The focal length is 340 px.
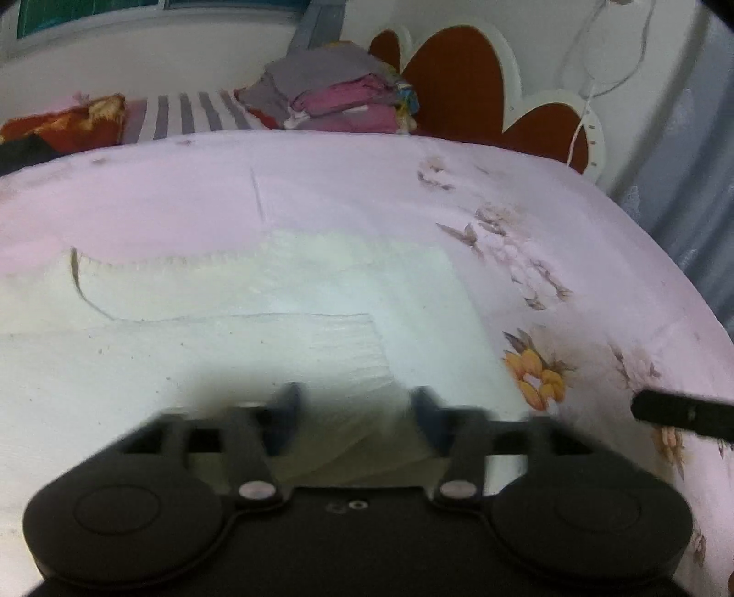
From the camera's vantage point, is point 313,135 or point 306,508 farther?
point 313,135

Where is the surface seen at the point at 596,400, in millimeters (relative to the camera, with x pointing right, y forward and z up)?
(169, 200, -67)

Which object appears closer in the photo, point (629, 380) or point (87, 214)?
point (87, 214)

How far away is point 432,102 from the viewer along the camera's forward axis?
3.686 feet

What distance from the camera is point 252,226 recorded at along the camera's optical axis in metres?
0.22

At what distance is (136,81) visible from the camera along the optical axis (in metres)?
0.91

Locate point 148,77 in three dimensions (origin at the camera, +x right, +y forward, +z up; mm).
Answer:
(-915, 938, 971)

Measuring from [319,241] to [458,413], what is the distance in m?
0.16

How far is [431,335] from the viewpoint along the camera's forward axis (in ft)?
0.64

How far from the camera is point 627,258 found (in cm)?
42.9

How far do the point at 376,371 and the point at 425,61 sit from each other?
4.586 ft

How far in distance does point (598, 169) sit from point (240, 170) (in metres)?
0.92

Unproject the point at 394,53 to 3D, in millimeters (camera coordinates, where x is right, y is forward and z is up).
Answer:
(124, 1191, 1145)

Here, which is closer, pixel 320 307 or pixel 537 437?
pixel 537 437

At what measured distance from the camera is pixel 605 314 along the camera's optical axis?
0.28 m

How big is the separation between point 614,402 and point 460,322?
0.486 ft

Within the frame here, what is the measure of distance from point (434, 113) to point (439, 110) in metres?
0.03

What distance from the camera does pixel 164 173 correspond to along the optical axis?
0.762ft

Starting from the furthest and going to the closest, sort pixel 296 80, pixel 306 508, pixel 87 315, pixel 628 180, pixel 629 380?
pixel 296 80 → pixel 628 180 → pixel 629 380 → pixel 87 315 → pixel 306 508

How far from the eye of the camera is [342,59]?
104.6 centimetres

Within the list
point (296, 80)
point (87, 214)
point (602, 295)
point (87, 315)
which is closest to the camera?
point (87, 315)

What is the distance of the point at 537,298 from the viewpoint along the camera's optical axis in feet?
0.85

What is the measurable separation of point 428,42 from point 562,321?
1345 millimetres
